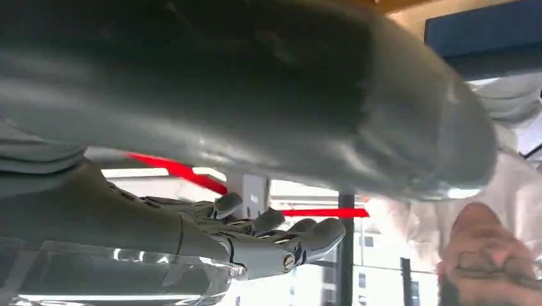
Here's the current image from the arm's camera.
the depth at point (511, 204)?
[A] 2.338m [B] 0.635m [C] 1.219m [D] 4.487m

B

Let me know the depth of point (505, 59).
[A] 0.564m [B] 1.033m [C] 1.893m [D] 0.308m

D

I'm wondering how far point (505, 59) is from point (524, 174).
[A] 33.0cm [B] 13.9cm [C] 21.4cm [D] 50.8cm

D

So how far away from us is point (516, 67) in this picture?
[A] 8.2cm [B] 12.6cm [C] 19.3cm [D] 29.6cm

D

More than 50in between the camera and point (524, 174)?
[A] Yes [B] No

B

